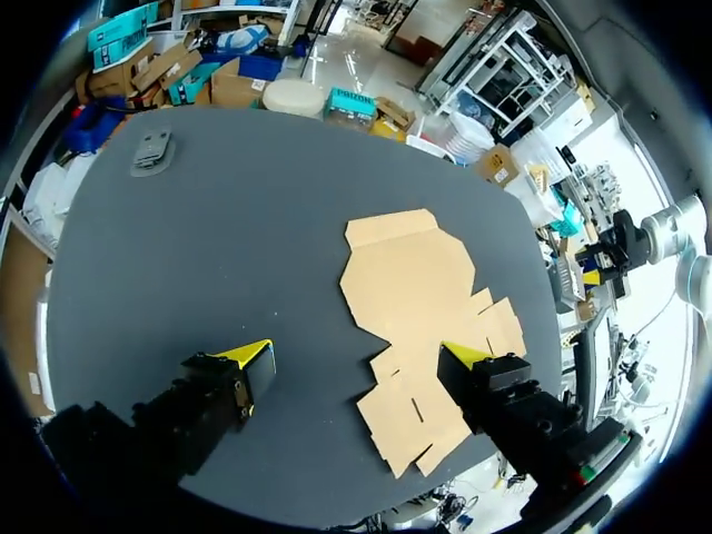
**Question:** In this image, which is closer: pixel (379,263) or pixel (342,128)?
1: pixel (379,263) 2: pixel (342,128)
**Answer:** 1

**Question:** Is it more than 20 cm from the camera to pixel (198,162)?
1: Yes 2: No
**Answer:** 1

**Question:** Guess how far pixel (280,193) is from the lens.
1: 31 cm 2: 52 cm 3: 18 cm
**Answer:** 1

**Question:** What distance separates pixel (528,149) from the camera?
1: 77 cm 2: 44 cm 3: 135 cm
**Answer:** 3

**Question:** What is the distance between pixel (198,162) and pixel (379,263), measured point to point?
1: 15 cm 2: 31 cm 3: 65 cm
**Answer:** 2

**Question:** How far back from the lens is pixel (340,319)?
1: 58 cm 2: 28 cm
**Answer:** 2

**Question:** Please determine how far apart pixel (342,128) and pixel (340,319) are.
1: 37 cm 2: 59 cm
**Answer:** 1

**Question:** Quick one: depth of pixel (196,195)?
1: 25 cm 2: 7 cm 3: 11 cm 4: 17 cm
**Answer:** 1

